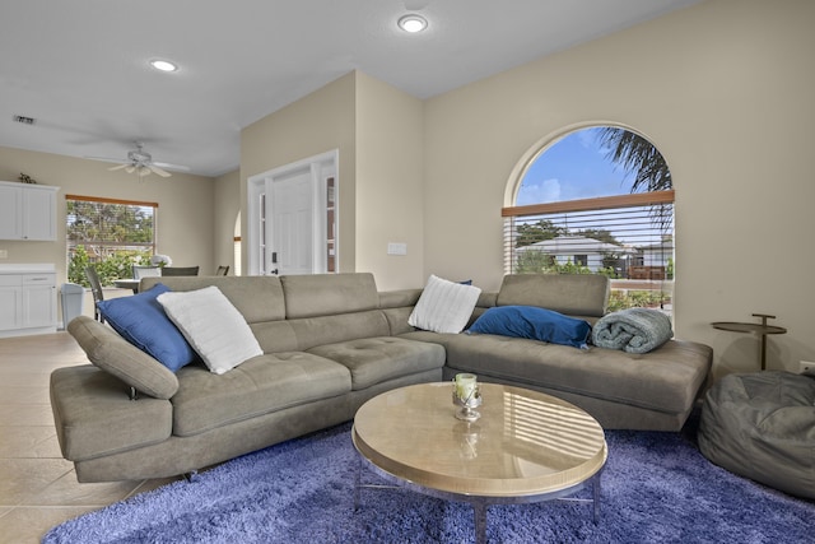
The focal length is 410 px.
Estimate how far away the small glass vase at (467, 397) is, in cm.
160.1
